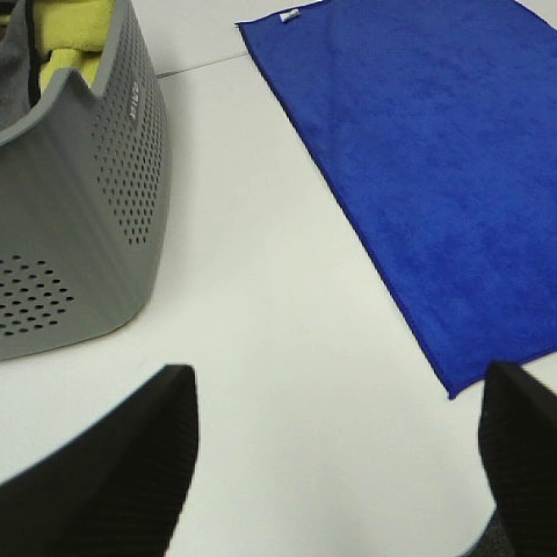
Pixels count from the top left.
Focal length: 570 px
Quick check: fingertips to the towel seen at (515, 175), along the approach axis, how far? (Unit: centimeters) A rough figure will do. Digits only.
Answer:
40
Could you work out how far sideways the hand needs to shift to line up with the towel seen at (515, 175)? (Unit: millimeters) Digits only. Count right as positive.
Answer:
166
